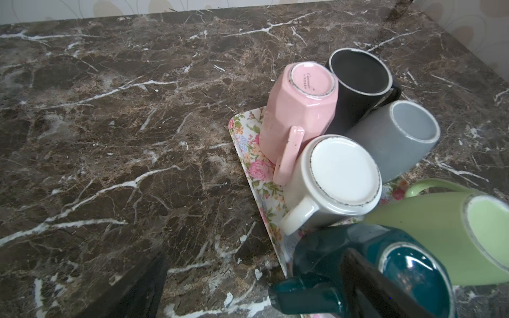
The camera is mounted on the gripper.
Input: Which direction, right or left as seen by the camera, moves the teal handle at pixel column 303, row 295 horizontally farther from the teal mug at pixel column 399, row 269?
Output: Left.
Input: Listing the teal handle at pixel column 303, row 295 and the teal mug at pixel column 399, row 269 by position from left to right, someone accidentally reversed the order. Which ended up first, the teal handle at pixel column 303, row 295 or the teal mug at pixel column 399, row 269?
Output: The teal mug.
